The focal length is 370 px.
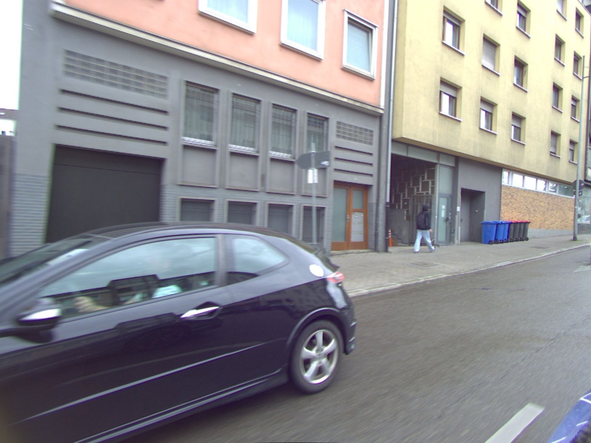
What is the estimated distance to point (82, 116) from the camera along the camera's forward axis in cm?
755

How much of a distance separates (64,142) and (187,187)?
2663mm

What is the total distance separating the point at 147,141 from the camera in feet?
27.5

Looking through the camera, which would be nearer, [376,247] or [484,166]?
[376,247]

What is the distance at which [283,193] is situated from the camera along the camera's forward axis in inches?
417

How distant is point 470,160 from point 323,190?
8.85 meters

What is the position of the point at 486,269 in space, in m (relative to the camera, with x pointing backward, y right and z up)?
(-10.50, 5.48, -1.32)

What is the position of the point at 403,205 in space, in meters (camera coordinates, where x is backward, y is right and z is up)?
(-18.75, 5.57, 0.77)

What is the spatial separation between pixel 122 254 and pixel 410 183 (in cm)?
1609

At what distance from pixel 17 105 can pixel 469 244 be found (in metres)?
16.3

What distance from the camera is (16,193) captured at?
6944 millimetres

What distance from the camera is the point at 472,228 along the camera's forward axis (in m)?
18.5

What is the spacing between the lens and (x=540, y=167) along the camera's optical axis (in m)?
20.4

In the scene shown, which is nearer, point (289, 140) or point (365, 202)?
point (289, 140)

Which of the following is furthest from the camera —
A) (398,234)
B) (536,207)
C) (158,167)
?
(536,207)

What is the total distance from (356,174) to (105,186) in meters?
7.60

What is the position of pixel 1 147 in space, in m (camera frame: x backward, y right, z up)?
(-6.86, -5.49, 1.33)

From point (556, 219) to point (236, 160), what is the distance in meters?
22.7

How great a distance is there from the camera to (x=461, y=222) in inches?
648

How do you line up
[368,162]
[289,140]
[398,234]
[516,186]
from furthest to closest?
[516,186], [398,234], [368,162], [289,140]

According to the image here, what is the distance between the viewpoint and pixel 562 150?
22465 mm

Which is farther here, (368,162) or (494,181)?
(494,181)

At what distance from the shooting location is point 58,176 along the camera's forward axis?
300 inches
